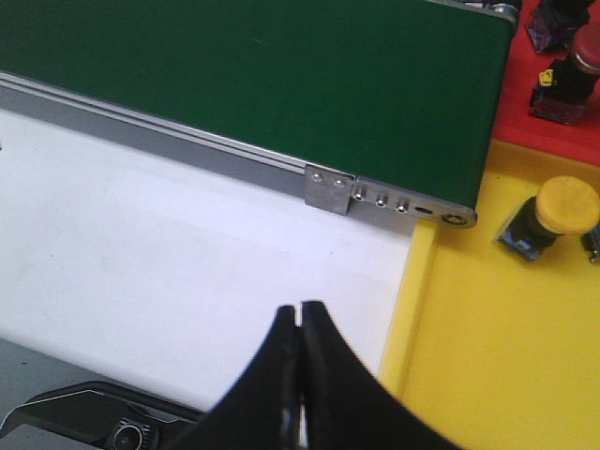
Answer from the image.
Determine how far the end effector tips are from the red tray near (x=569, y=141). [centimeters]
=> About 36 cm.
Distance of the red button near (x=586, y=41) from the gripper fingertips? [centimeters]
=> About 32 cm.
What left-right and up-down translation of the end effector aligns it with the yellow tray near (x=492, y=358), leaving depth alone? [centimeters]
=> Right 13 cm, down 14 cm.
